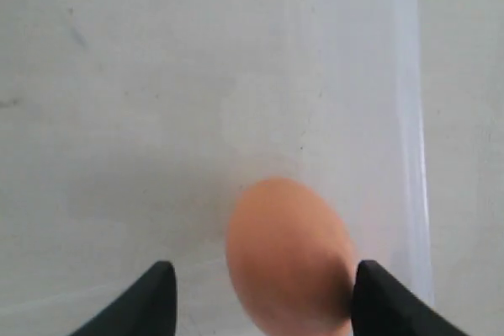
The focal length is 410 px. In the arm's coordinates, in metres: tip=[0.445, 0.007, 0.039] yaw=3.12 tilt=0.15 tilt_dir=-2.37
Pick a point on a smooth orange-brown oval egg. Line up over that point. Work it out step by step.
Smooth orange-brown oval egg: at (290, 250)
Where the gripper would land: (266, 290)
Error right in the picture: about 0.007 m
Error up in the picture: about 0.011 m
Picture right, in the arm's axes = (cos(yaw), sin(yaw)) = (cos(3.12), sin(3.12)) = (-1.000, 0.022)
Picture up, in the arm's axes = (-sin(yaw), cos(yaw)) = (-0.022, -1.000)
Move = error right * picture right + error up * picture up = 0.007 * (-1.000, 0.022) + 0.011 * (-0.022, -1.000) = (-0.007, -0.011) m
Target = tip + move = (0.445, 0.007) + (-0.007, -0.011) = (0.438, -0.004) m
Length of the move = sqrt((-0.007)^2 + (-0.011)^2) = 0.013 m
Lined up to begin with (within 0.02 m)? 0.013 < 0.02, so yes
